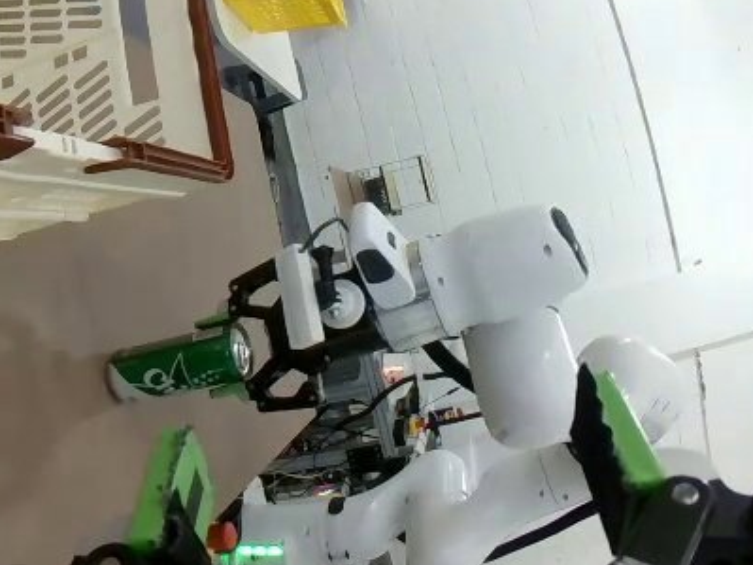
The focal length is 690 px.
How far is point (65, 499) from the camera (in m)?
0.500
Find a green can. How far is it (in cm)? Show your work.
Position in the image: (202, 359)
Opposite edges: (174, 338), (184, 390)
Span in the image = √((184 − 174)² + (390 − 338)²) = 53 px
Actual span ≈ 4.8 cm
Depth = focal length × actual span ÷ span in the image = 690 × 4.8 ÷ 53 = 62.5 cm
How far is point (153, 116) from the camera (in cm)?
47.1
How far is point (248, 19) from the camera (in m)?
1.318
